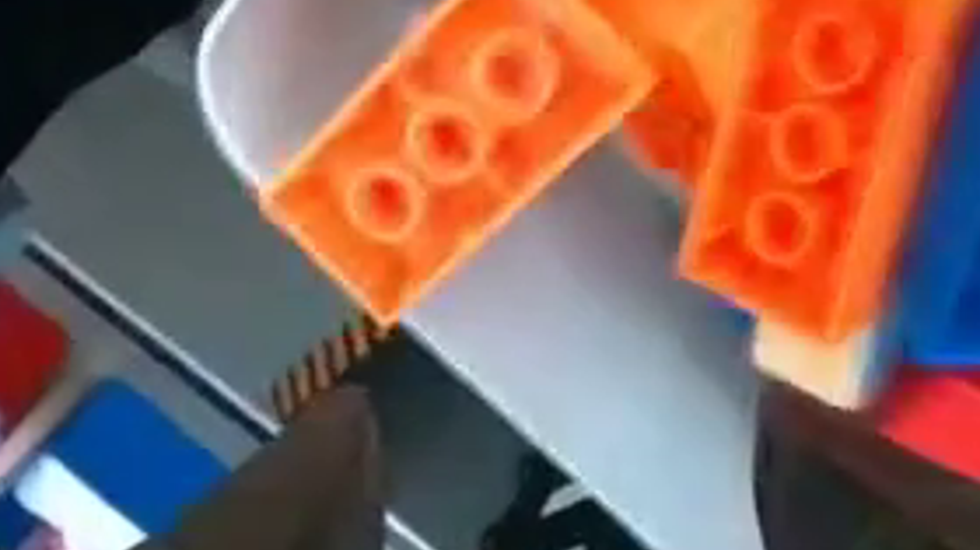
Input: gripper aperture needed for the long orange block @ x=505, y=85? In centimeters, please. Number only.
Output: 3.2
Input: I want to know how far the long orange block @ x=505, y=85 is from the camera. In centimeters, please. Number only.
Output: 18.6
